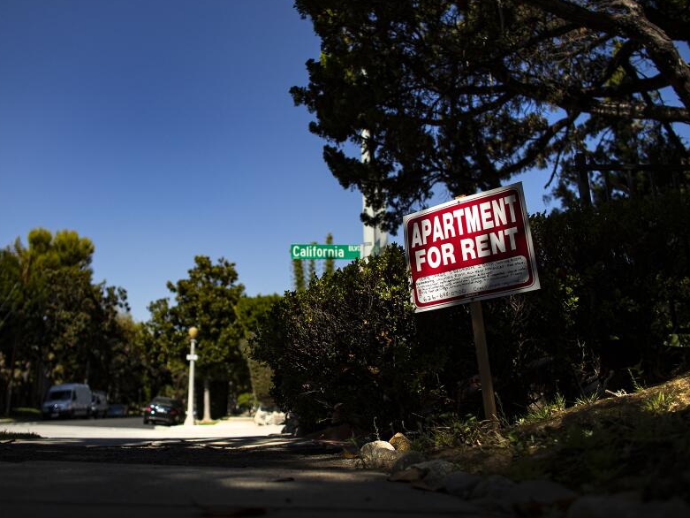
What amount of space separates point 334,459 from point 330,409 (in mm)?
1920

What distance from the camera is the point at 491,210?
6.17 meters

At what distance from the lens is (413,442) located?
18.8 feet

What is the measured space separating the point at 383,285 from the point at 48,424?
69.5 feet

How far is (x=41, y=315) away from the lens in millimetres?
36712

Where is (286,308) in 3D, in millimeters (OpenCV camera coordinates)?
(-826, 698, 8442)

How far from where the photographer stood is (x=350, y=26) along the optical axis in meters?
10.5

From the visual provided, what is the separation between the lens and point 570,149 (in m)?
13.3

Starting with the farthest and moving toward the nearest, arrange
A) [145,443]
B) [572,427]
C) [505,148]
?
1. [505,148]
2. [145,443]
3. [572,427]

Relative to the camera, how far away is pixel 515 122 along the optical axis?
13023 mm

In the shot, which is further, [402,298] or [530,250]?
[402,298]

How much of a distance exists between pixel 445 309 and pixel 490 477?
3328 millimetres

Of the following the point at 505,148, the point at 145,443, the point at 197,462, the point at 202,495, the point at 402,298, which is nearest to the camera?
the point at 202,495

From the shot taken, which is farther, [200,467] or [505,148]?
[505,148]

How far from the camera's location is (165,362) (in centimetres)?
4194

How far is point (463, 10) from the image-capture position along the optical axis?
10524 mm

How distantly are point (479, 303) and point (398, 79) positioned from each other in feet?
20.5

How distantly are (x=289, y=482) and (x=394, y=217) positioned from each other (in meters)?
9.44

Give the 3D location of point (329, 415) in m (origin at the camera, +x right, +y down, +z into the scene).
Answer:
(-0.22, 2.15, 8.44)

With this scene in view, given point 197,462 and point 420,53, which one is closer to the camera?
point 197,462

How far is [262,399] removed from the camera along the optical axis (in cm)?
3570

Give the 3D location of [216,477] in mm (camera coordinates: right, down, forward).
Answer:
(-869, 1465, 4037)

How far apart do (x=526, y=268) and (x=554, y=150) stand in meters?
8.35
